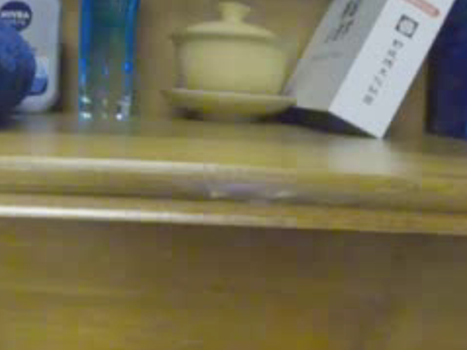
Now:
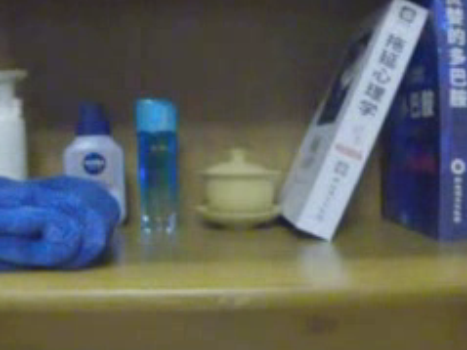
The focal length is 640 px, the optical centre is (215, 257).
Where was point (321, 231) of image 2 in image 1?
[367, 122]
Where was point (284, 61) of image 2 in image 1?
out of view
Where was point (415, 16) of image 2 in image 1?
out of view
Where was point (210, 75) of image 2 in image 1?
out of view
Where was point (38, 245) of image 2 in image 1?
out of view
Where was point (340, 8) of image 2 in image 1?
out of view
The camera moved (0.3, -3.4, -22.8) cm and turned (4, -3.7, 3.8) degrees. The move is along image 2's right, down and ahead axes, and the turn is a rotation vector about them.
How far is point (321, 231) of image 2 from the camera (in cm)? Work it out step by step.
Match in image 1: (367, 122)
Lens distortion: too large to triangulate
Depth ≈ 54.1 cm
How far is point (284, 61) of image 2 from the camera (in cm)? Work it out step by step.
Match in image 1: out of view, so can't triangulate
Depth ≈ 68.6 cm
